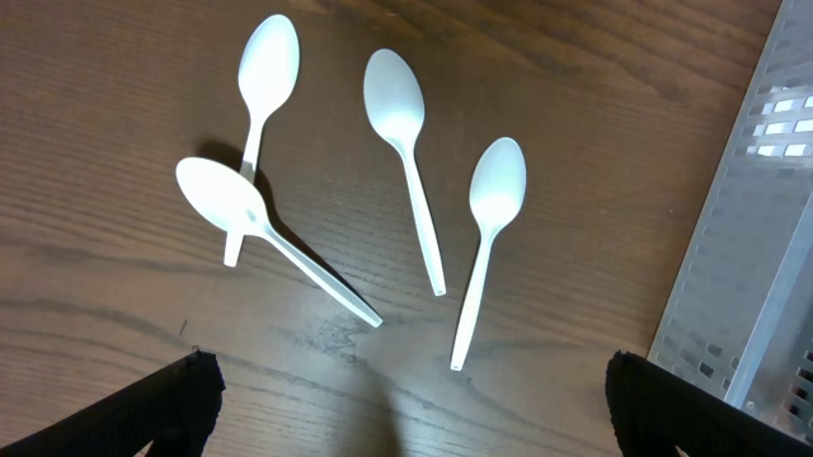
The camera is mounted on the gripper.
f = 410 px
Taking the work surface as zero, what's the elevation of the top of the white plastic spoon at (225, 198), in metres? around 0.023 m
